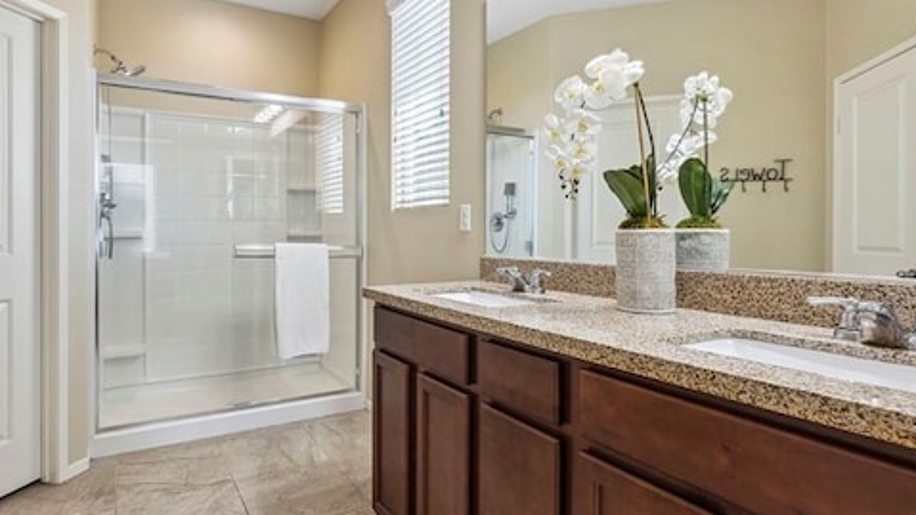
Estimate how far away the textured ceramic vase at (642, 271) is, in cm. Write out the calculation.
Edge pixels: (645, 228), (645, 313)
Actual span ≈ 21.4 cm
Span in the image = 313 − 228 = 85 px
Focal length ≈ 520 px
Distance from the camera = focal length × actual span / span in the image = 520 × 21.4 / 85 = 130.9 cm
